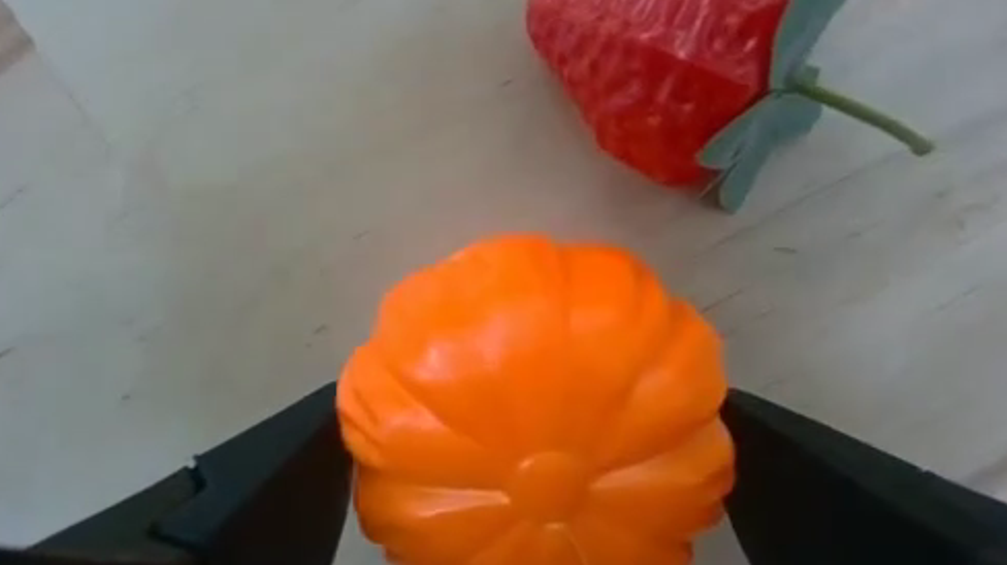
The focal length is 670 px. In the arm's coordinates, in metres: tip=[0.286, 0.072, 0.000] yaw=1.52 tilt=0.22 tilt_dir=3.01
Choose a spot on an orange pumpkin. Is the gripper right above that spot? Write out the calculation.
Orange pumpkin: pixel (533, 458)
Spot straight below the gripper: (535, 410)
Error right in the picture ≈ -0.004 m
Error up in the picture ≈ 0.005 m, ignoring height (the point only appears below the landing spot because of the viewpoint)
Picture right, in the arm's axes = (cos(yaw), sin(yaw)) = (cos(1.52), sin(1.52)) = (0.051, 0.999)
Picture up, in the arm's axes = (-sin(yaw), cos(yaw)) = (-0.999, 0.051)
Move = error right × picture right + error up × picture up = -0.004 × (0.051, 0.999) + 0.005 × (-0.999, 0.051) = (-0.005, -0.004) m
Goal = tip + move = (0.286, 0.072) + (-0.005, -0.004) = (0.281, 0.068) m
Length of the move = √((-0.005)² + (-0.004)²) = 0.006 m
Lined up (within 0.02 m)? 0.006 < 0.02, so yes
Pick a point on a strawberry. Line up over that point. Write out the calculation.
Strawberry: pixel (675, 44)
Spot straight below the gripper: (535, 410)
Error right in the picture ≈ 0.011 m
Error up in the picture ≈ 0.052 m
Picture right, in the arm's axes = (cos(yaw), sin(yaw)) = (cos(1.52), sin(1.52)) = (0.051, 0.999)
Picture up, in the arm's axes = (-sin(yaw), cos(yaw)) = (-0.999, 0.051)
Move = error right × picture right + error up × picture up = 0.011 × (0.051, 0.999) + 0.052 × (-0.999, 0.051) = (-0.051, 0.014) m
Goal = tip + move = (0.286, 0.072) + (-0.051, 0.014) = (0.235, 0.086) m
Length of the move = √((-0.051)² + 0.014²) = 0.053 m
Already lined up (within 0.02 m)? 0.053 ≥ 0.02, so no
